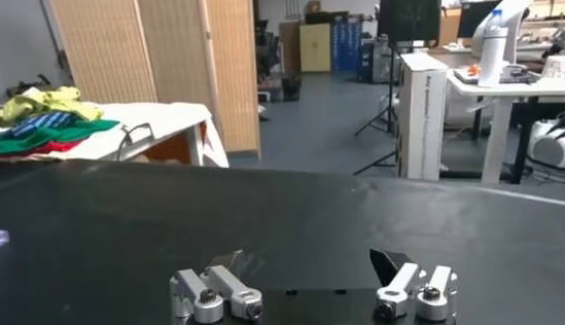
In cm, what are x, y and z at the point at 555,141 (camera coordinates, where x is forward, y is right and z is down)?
(214.8, 178.3, -13.8)

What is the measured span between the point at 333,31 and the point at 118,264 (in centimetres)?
740.9

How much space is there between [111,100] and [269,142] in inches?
57.76

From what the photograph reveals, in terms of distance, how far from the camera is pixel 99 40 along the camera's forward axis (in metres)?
2.207

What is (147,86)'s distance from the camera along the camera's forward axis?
94.33 inches

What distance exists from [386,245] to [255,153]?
2.620 m

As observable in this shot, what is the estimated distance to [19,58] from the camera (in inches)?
133.50

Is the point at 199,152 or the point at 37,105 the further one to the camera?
the point at 199,152

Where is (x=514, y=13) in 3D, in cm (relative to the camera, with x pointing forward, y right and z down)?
(189.7, 131.0, -83.9)

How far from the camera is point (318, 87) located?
581.9 centimetres

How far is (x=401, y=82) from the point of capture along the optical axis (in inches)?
58.91

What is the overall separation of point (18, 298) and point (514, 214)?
59.6 cm

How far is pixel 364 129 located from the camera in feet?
11.384

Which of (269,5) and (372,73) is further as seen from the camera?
(269,5)

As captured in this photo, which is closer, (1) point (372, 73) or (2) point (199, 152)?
(2) point (199, 152)

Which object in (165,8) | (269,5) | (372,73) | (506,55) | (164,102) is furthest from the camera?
(269,5)

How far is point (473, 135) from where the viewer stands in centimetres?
299.6

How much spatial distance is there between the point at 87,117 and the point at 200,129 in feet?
1.487

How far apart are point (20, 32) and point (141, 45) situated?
2018 mm

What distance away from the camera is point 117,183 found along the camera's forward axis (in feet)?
2.077

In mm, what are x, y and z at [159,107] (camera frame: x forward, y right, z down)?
(1264, -453, -201)

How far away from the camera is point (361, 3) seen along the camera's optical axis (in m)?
6.638

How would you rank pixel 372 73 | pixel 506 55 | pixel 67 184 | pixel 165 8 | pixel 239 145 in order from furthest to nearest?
1. pixel 372 73
2. pixel 239 145
3. pixel 165 8
4. pixel 506 55
5. pixel 67 184
